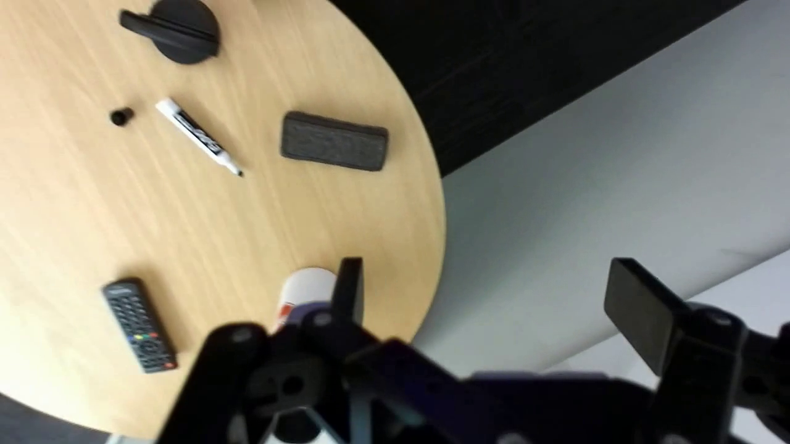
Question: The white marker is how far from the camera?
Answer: 53.1 cm.

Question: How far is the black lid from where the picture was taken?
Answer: 44.6 cm.

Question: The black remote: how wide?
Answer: 5.1 cm.

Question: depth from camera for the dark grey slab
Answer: 53.8 cm.

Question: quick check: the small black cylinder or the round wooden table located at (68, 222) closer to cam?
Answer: The small black cylinder.

